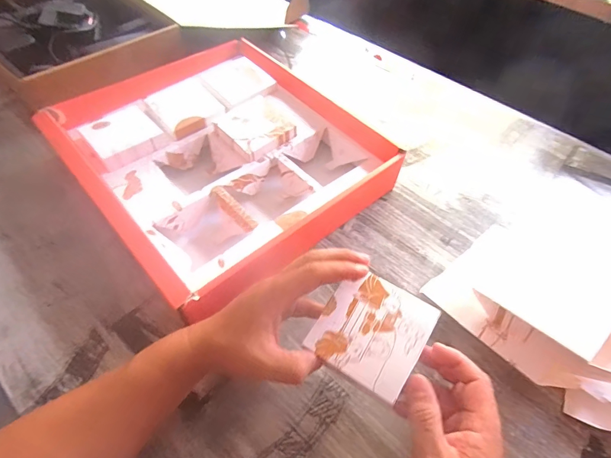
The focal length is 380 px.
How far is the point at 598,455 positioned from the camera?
1.160ft

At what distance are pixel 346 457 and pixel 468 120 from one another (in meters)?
0.561

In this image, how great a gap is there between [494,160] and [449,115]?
12.5cm

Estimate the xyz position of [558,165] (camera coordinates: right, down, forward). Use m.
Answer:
(0.393, -0.099, 0.590)

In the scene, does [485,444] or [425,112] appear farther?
[425,112]

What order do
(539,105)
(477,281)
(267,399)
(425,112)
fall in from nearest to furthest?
(267,399)
(477,281)
(425,112)
(539,105)

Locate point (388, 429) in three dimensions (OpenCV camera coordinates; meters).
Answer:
(0.078, 0.190, 0.360)

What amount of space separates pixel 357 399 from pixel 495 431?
0.432 feet

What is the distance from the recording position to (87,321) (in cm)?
41.7

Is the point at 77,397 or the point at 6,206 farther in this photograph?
the point at 6,206

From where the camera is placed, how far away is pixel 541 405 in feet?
1.246

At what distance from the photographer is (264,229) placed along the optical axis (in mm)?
442

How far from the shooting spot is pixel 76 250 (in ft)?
1.539

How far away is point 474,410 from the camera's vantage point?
294 millimetres

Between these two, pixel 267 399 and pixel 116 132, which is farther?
pixel 116 132

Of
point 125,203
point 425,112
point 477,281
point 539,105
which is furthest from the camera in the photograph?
point 539,105

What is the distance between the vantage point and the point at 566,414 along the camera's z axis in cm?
37.3

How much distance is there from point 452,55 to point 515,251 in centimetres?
99.0

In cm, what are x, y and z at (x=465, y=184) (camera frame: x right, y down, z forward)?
(23.5, -6.6, 55.9)

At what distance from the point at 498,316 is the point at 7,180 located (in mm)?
652

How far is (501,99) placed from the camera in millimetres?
1160

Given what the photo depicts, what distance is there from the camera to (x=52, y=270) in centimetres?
45.3

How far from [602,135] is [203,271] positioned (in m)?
1.112
